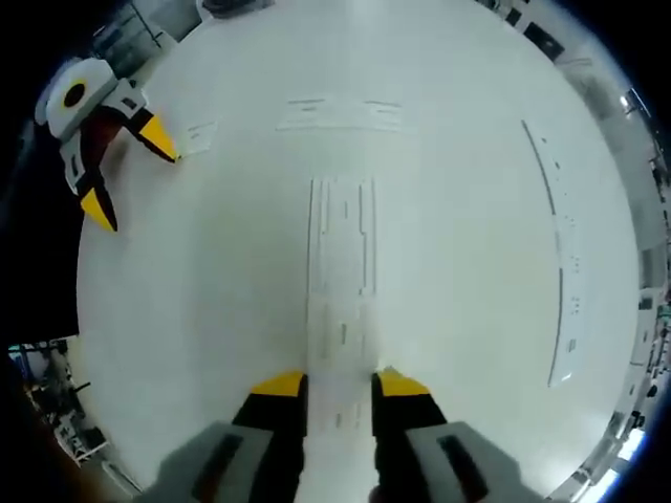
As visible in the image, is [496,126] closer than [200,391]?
No

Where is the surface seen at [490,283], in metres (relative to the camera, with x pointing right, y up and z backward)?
(0.104, -0.013, -0.125)

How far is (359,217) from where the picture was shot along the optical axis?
128 millimetres

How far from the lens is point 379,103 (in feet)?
0.453

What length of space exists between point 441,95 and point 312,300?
20.6 centimetres

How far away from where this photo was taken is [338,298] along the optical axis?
0.124 m

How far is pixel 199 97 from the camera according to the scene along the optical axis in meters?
0.141

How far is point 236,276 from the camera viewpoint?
125mm

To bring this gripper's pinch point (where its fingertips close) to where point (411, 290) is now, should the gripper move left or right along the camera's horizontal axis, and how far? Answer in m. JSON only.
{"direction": "right", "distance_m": 0.032}

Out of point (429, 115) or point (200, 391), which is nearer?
point (200, 391)

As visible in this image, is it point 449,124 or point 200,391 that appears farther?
point 449,124

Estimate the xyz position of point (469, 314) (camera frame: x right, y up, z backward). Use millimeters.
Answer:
(85, -33, -123)

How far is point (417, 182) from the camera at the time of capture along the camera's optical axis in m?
0.131

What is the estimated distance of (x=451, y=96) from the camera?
0.464ft

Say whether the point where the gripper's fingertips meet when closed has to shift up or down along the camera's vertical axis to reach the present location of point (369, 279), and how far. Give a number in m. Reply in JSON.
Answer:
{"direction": "up", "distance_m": 0.047}

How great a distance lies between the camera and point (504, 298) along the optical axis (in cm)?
12.4

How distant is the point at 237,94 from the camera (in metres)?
0.140

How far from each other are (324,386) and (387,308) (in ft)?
0.197

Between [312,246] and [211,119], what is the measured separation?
5.88 inches

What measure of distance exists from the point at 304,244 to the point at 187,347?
0.110 meters

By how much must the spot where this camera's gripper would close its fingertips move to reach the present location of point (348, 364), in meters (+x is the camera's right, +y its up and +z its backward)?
(-0.005, -0.003, 0.008)

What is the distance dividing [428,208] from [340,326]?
3.58 inches

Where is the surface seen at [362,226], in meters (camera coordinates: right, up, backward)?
(0.014, 0.022, -0.128)

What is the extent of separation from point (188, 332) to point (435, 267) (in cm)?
16.7

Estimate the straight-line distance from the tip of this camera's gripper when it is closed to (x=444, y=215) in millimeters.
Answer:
104
